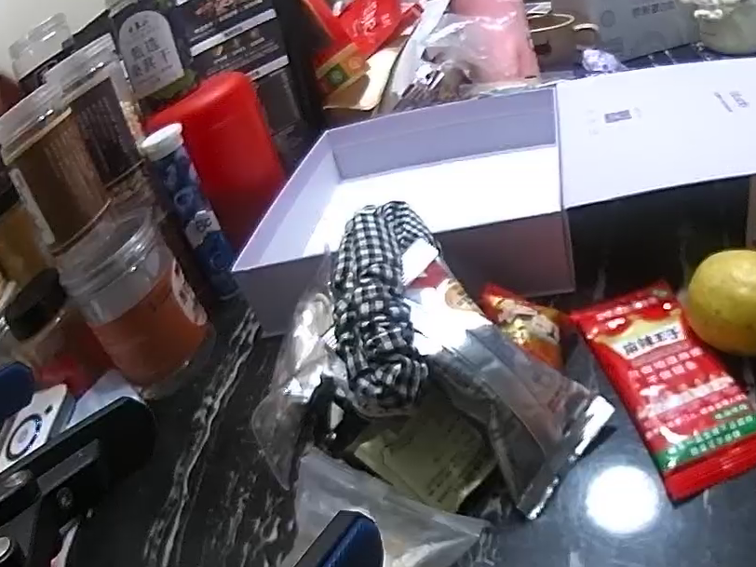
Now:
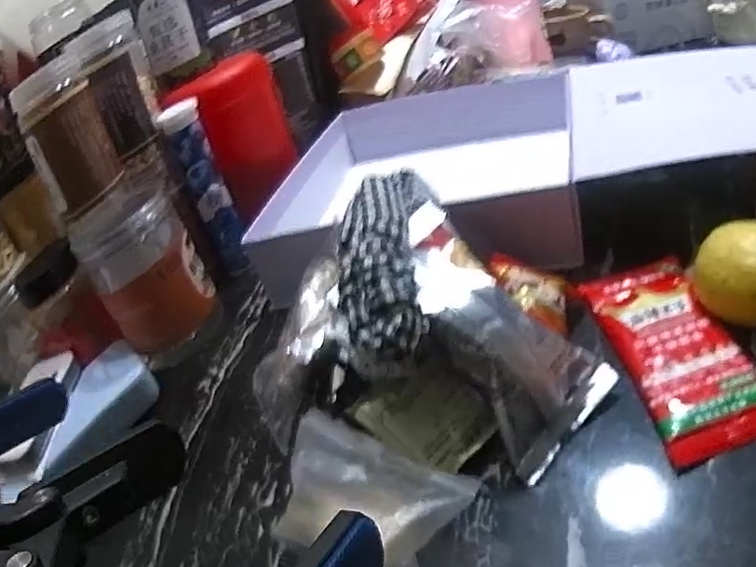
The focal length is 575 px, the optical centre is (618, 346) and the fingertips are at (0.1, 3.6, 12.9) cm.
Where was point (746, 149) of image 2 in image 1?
[737, 173]
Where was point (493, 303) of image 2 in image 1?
[490, 345]
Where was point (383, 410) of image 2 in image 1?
[382, 447]
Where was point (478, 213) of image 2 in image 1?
[469, 242]
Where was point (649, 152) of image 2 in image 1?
[640, 177]
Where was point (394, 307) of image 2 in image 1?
[392, 356]
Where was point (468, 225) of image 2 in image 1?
[460, 256]
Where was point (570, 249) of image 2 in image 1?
[562, 275]
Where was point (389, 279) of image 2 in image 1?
[386, 326]
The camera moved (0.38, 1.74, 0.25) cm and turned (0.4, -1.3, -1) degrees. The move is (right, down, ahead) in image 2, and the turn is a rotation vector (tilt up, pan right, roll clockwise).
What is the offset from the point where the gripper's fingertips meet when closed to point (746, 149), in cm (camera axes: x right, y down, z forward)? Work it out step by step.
Match in image 1: (737, 173)
Lens distortion: too large to triangulate
Depth by eye ≈ 30.3 cm
Right of the camera ≈ 7.2 cm
Down from the camera ≈ -11.1 cm
Offset = (right, down, depth) - fingertips = (7.2, -11.1, 30.3) - (0.1, 3.6, 12.9) = (7.1, -14.7, 17.4) cm
Would closing now pinch that exact spot? no
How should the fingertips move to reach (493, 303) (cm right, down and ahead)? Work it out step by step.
Match in image 1: (490, 345)
Lens distortion: small
Without the rotation = (490, 345) rotated by (-0.4, 1.3, 1) degrees = (504, 347)
Shift in y = 347 - 303 = 44 px
Pixels from centre = 347 - 346 = 1 px
Depth = (focal length · move down - pixels from centre · move ahead) / shift = (575 · 1.74 - 1 · 0.25) / 44 = (1000.5 - 0.25) / 44 = 1000.25 / 44 = 22.7 cm
Right of the camera = (x - centre x) · depth / focal length = (493 - 618) · 22.7 / 575 = -4.9 cm
Down from the camera = (y - centre y) · depth / focal length = (303 - 346) · 22.7 / 575 = -1.7 cm
Offset = (right, down, depth) - fingertips = (-4.9, -1.7, 22.7) - (0.1, 3.6, 12.9) = (-5.0, -5.3, 9.8) cm
Would closing now pinch that exact spot? no
